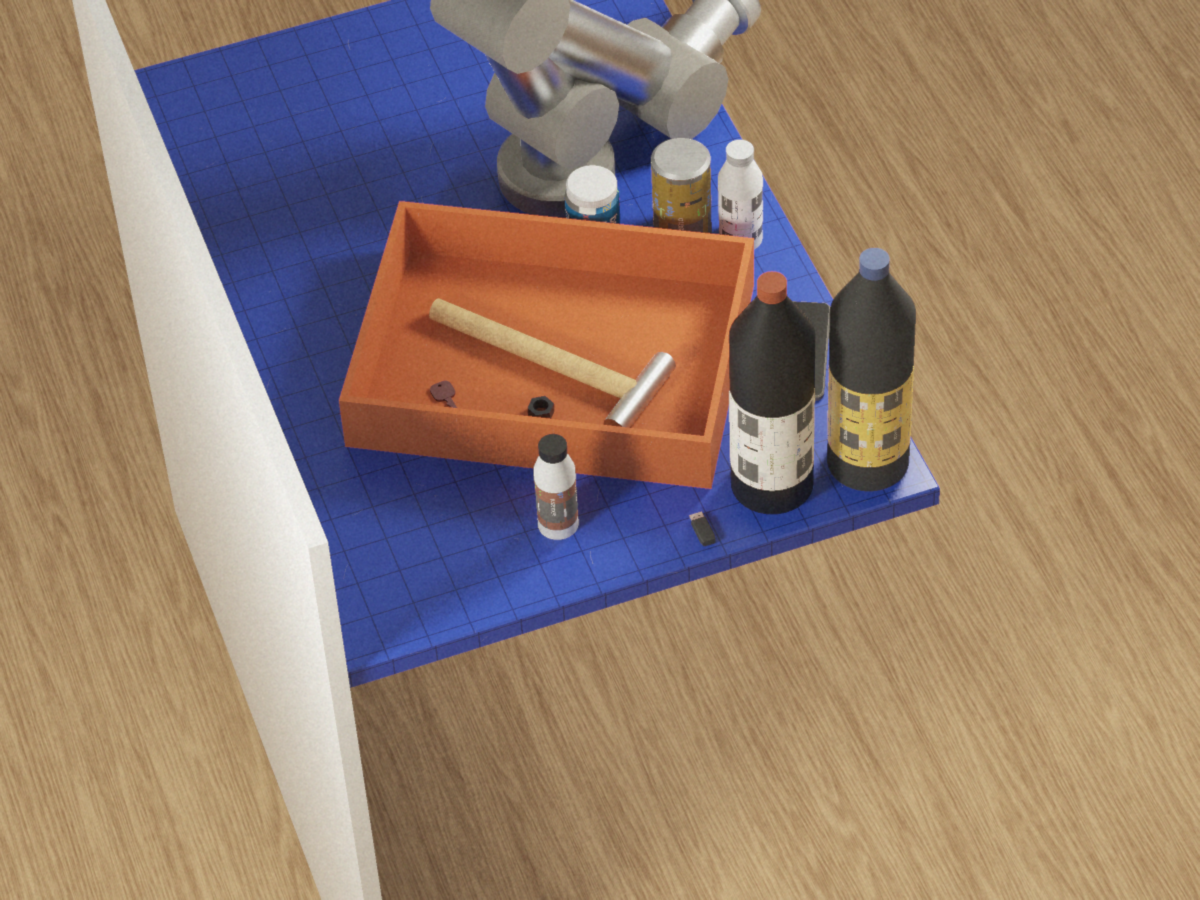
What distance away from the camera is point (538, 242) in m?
3.95

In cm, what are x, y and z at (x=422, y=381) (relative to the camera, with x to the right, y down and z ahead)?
(-19.4, -7.5, 387.2)

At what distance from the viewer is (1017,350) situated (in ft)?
16.29

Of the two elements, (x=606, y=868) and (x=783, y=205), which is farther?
(x=783, y=205)

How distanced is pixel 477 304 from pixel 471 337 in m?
0.05

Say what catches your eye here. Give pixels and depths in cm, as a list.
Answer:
- bottle (555, 488): 366.0 cm
- hammer (565, 361): 385.1 cm

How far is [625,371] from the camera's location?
387.0 cm

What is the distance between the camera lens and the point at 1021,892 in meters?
4.38

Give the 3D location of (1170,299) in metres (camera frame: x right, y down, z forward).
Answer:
(0.809, -0.213, 5.016)

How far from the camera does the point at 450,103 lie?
13.646ft

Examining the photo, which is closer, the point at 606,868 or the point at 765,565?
the point at 606,868

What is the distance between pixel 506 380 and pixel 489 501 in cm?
17.0

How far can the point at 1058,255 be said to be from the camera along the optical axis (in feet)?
16.67

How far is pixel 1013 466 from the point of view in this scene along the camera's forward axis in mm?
4827

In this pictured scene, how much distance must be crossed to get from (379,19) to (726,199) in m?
0.58

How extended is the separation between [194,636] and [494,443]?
3.425ft

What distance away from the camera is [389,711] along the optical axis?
15.079 feet
